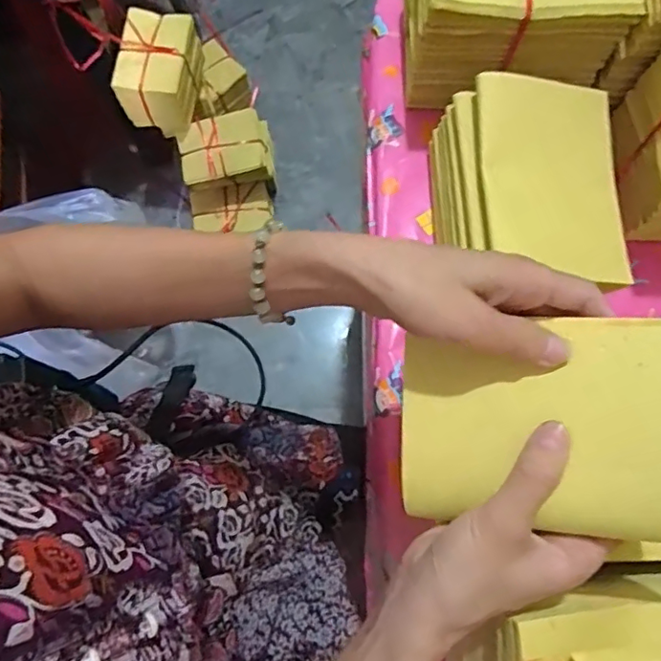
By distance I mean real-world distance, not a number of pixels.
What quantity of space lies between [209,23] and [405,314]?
1.497 metres

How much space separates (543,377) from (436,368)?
0.056m

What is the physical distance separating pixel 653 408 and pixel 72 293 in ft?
1.033

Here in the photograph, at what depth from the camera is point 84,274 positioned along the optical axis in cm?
31.9

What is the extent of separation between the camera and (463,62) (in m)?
0.456

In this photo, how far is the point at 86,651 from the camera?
0.261m

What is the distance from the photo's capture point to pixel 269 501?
0.541m

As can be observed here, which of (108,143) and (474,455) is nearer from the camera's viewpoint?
(474,455)

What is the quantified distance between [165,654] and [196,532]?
5.67 inches

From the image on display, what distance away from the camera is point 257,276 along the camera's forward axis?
0.986 feet

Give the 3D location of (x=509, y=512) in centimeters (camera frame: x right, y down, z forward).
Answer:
(8.7, 8.8, 27.1)

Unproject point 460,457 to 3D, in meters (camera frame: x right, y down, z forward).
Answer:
(0.071, 0.069, 0.301)

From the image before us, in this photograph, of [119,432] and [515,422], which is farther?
[119,432]

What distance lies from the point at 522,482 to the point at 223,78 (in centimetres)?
122.7

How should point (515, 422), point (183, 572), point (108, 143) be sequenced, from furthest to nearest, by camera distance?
point (108, 143)
point (183, 572)
point (515, 422)

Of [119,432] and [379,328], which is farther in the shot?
[379,328]

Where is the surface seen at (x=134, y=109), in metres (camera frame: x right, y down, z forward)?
(-0.356, -0.402, 1.027)

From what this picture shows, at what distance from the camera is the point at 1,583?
0.228 meters

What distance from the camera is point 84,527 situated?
0.289 metres

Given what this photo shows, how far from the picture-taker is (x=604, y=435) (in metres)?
0.272

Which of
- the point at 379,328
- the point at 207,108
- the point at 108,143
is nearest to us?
the point at 379,328

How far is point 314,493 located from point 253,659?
16.9cm

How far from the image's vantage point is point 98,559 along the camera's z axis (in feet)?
0.925
